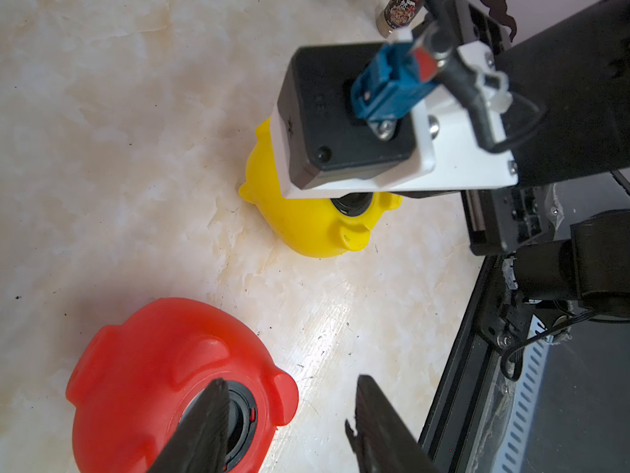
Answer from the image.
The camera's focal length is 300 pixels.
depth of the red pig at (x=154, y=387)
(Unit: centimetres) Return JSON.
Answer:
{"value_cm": 14}
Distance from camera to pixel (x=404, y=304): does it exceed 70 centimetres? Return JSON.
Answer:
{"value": false}
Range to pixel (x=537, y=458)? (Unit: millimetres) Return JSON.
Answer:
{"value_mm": 371}
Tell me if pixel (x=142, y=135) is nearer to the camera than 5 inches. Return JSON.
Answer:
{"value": false}
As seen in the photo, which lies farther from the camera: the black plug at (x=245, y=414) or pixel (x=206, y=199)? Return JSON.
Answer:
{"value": "pixel (x=206, y=199)"}
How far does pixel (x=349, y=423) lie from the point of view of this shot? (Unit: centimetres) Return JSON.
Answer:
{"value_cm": 29}
